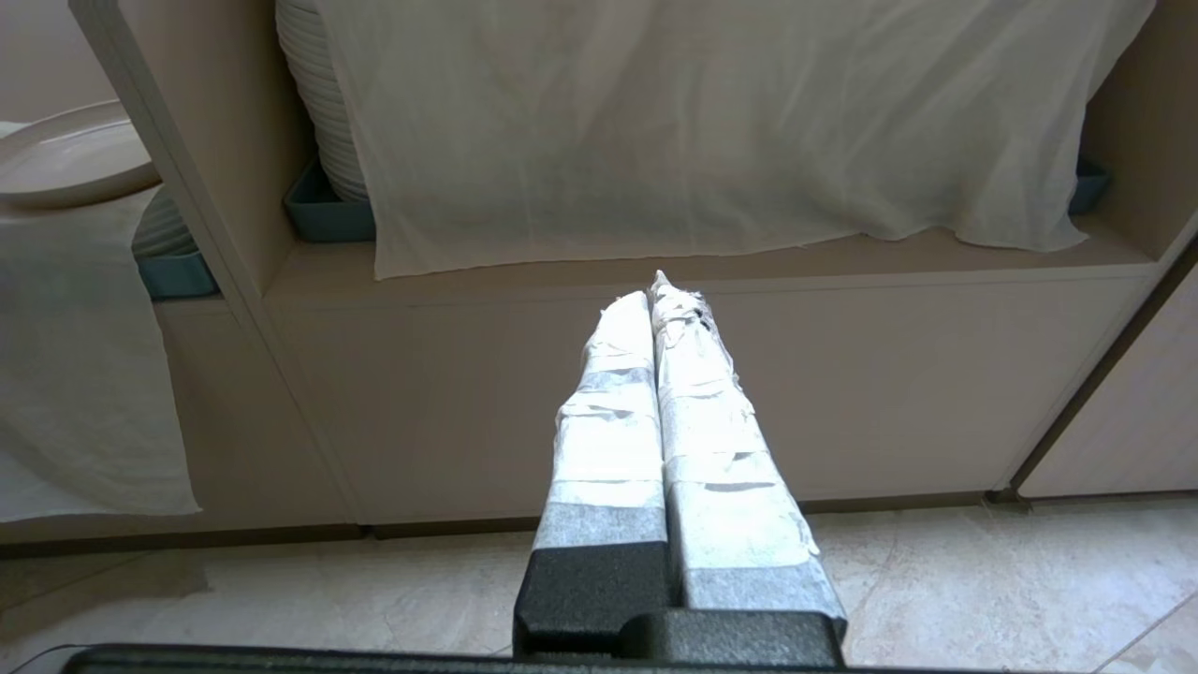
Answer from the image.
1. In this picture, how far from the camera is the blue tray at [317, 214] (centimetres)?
55.7 cm
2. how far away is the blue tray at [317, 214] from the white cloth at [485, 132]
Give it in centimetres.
18.1 cm
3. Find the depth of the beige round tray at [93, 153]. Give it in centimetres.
56.1 cm
